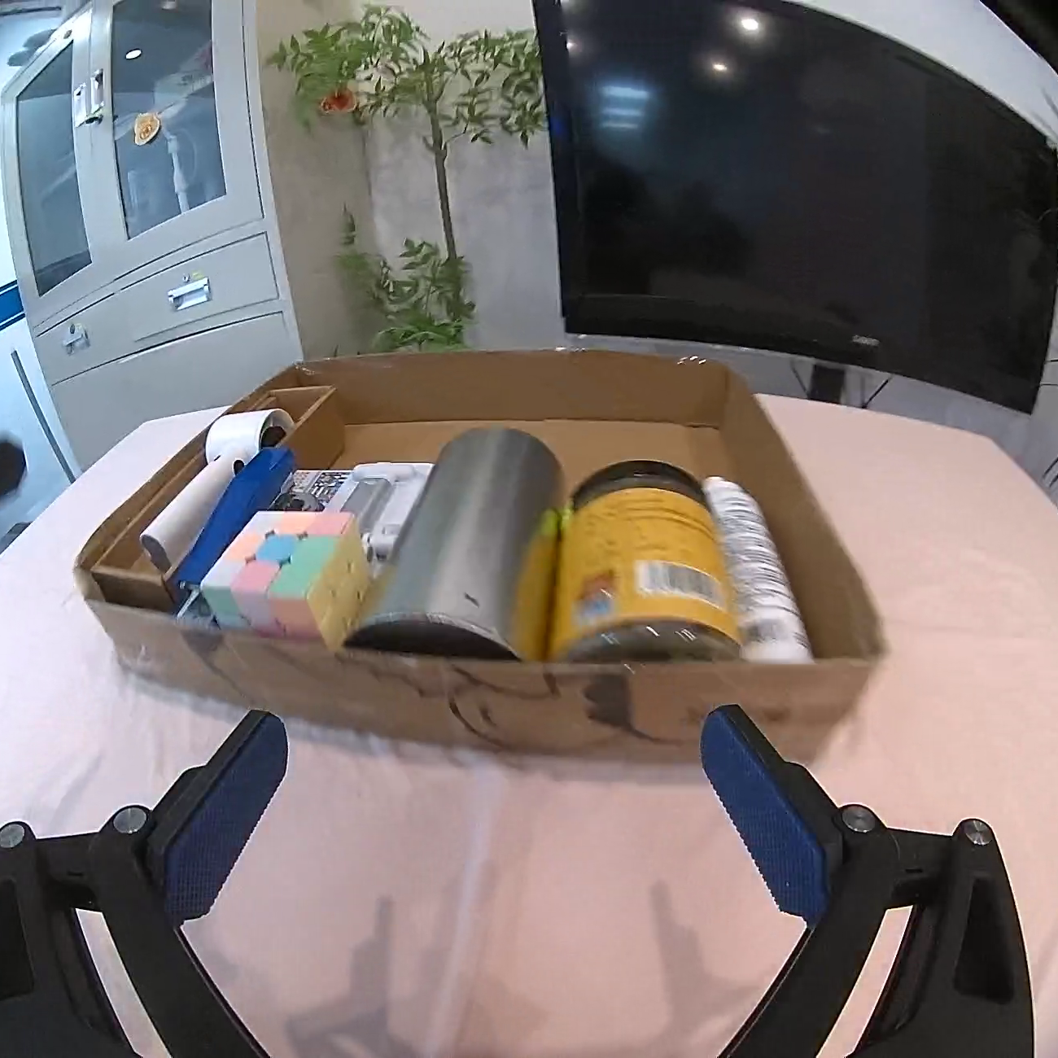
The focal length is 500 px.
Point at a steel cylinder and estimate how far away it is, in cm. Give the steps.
Pixel: (467, 528)
Opposite edges: (400, 532), (557, 554)
Span in the image = sqrt((557 - 400)**2 + (554 - 532)**2) = 159 px
True span ~ 7.9 cm
Depth = focal length * true span / span in the image = 500 * 7.9 / 159 = 24.8 cm
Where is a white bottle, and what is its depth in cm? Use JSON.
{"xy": [761, 562], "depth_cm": 24.9}
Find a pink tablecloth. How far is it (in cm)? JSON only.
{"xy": [491, 895], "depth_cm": 17.9}
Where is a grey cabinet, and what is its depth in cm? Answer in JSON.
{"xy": [140, 203], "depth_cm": 58.4}
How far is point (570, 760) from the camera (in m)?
0.227
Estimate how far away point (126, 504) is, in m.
0.290
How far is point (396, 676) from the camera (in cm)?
20.1
